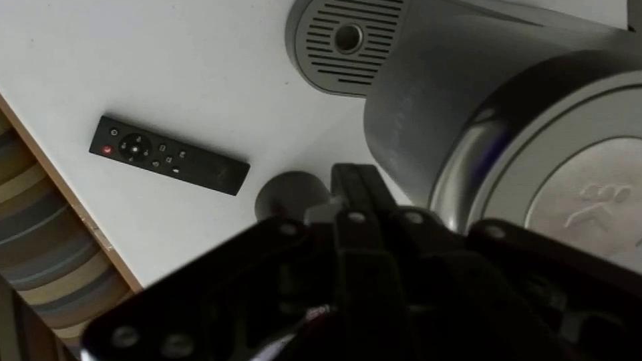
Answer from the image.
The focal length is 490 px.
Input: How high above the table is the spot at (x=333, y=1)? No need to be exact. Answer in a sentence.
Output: Its height is 2 cm.
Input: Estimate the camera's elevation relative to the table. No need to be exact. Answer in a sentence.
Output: It's 45 cm up.
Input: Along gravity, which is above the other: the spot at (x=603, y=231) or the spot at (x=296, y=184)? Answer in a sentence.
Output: It's the spot at (x=603, y=231).
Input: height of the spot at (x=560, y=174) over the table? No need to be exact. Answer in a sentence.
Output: It's 31 cm up.
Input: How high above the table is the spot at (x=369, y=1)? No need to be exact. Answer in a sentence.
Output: It's 2 cm up.
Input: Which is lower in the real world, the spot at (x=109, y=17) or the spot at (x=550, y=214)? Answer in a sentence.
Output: It's the spot at (x=109, y=17).
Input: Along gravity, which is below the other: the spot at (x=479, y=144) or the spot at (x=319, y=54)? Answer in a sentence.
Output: The spot at (x=319, y=54) is lower.
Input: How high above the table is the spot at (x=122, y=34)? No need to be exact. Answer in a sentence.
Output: Its height is 0 cm.
